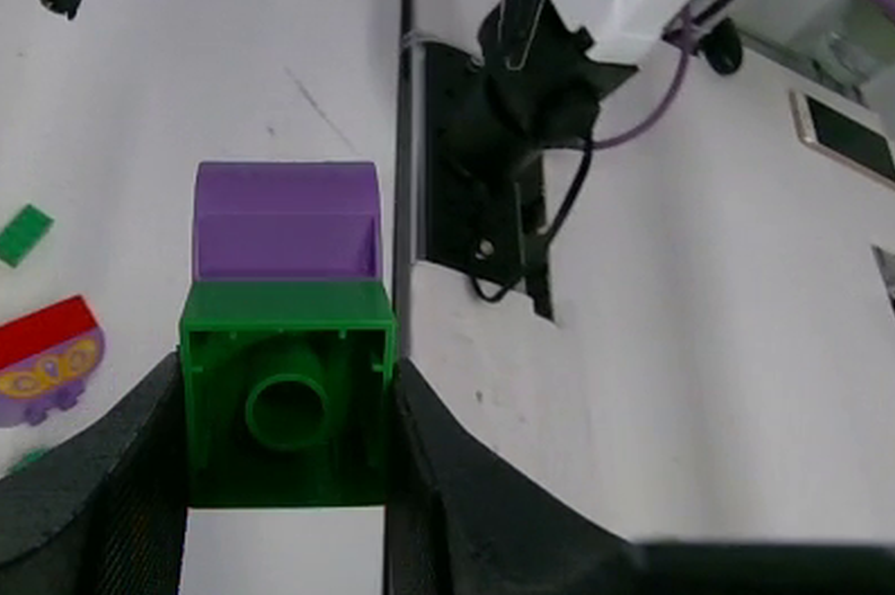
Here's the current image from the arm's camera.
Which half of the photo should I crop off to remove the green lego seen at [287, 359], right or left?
Left
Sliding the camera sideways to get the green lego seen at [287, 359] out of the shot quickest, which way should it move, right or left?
Right
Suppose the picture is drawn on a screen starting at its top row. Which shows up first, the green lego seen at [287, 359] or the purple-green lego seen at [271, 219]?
The purple-green lego
